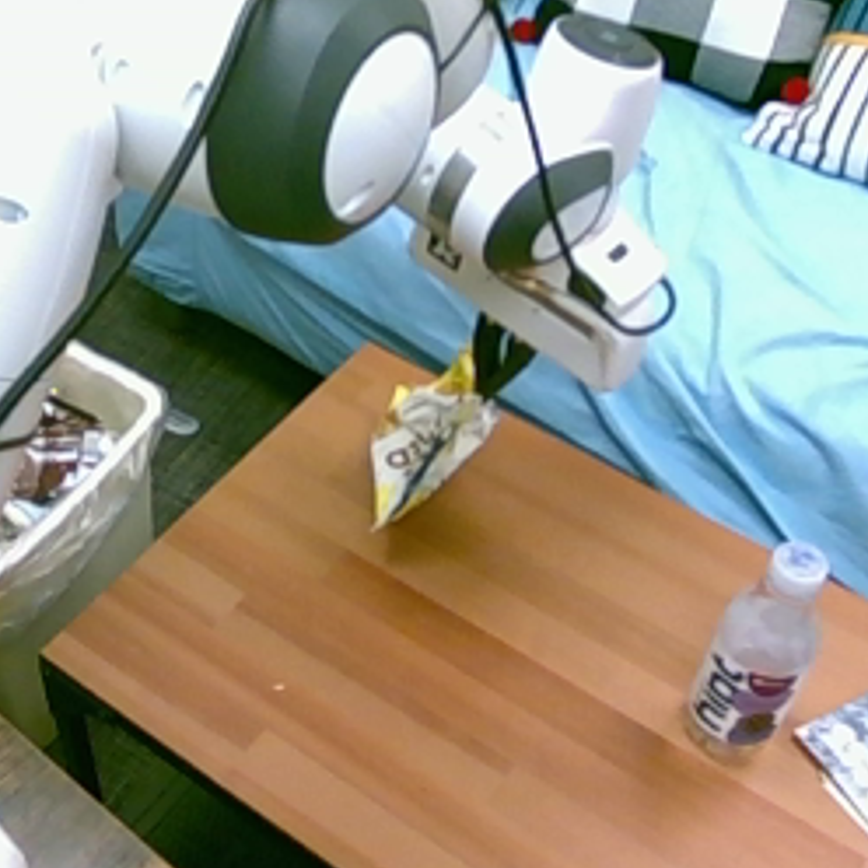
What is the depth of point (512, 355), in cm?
106.2
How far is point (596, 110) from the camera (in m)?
0.84
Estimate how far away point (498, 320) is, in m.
1.05
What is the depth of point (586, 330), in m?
0.98
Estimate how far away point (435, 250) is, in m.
1.05
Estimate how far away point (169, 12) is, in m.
0.46
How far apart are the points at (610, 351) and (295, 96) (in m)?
0.57
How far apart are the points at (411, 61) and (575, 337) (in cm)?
56.3
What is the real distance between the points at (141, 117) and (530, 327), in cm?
59.7
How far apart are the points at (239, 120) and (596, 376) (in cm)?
60.0
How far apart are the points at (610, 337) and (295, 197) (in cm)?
54.8
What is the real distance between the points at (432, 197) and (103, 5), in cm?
41.2
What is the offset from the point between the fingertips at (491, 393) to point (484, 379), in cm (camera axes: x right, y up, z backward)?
-0.9, 1.1, 2.1
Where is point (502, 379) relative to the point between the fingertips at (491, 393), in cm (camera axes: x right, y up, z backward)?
0.2, 1.0, 3.7
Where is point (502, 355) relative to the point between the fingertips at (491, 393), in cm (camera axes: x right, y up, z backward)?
-0.1, 2.9, 5.2
